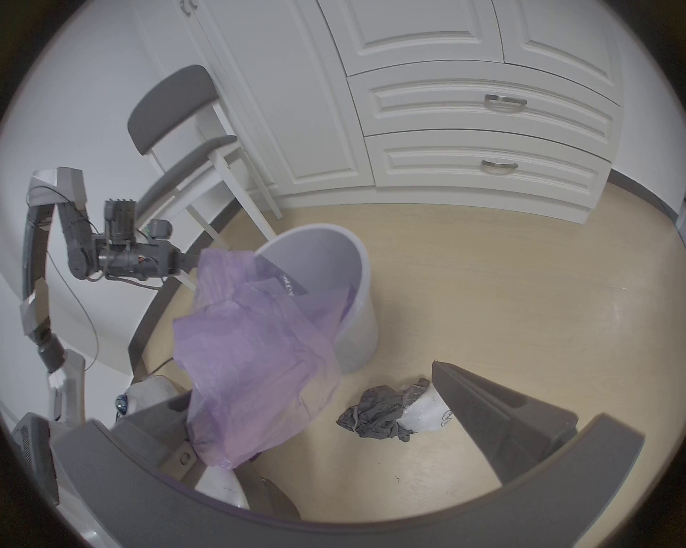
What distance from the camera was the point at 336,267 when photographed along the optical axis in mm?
350

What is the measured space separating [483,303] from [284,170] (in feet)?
2.713

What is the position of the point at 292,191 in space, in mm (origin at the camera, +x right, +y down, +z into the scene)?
(-231, -380, 784)

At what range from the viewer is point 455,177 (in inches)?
18.77

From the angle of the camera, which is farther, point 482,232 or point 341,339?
point 482,232

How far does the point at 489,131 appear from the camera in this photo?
32.3cm

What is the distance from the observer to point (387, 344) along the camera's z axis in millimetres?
382

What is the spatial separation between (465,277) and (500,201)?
32.8 centimetres

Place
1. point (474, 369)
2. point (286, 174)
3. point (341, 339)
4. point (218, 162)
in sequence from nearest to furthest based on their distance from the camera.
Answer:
1. point (341, 339)
2. point (474, 369)
3. point (218, 162)
4. point (286, 174)

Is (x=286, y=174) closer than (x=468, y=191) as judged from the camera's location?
No

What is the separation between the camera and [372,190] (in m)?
0.655

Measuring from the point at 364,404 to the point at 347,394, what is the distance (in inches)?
4.15

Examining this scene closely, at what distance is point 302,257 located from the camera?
345 mm

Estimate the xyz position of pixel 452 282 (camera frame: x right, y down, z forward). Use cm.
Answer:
(27.0, 1.9, 41.6)

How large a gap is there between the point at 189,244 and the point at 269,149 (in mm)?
747

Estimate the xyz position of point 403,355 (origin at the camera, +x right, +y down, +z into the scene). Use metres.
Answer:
(0.126, 0.169, 0.357)

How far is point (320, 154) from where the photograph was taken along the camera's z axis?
58.6 centimetres

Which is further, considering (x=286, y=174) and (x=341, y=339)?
(x=286, y=174)

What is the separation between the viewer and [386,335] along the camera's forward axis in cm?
39.5

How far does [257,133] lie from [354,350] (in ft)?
2.639

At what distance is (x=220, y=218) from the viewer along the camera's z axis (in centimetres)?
104.0

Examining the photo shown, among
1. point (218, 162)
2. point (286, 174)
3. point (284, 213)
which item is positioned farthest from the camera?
point (284, 213)

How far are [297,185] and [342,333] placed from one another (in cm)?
74.4
